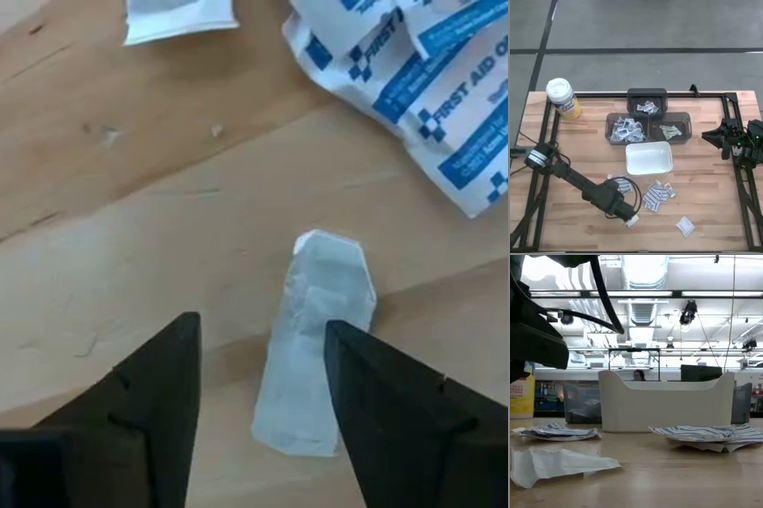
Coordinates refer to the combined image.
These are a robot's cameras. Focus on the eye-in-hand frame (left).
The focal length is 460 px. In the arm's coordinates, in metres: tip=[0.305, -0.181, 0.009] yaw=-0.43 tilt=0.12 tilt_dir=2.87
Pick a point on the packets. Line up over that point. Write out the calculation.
Packets: at (474, 85)
Going straight down, the gripper lands at: (266, 331)
Error right in the picture ≈ 0.035 m
Error up in the picture ≈ 0.057 m
Picture right, in the arm's axes = (cos(yaw), sin(yaw)) = (cos(-0.43), sin(-0.43)) = (0.909, -0.417)
Picture up, in the arm's axes = (-sin(yaw), cos(yaw)) = (0.417, 0.909)
Move = error right · picture right + error up · picture up = 0.035 · (0.909, -0.417) + 0.057 · (0.417, 0.909) = (0.056, 0.037) m
Target = tip + move = (0.305, -0.181) + (0.056, 0.037) = (0.361, -0.144) m
Length of the move = √(0.056² + 0.037²) = 0.067 m
Already lined up (within 0.02 m)? 0.067 ≥ 0.02, so no
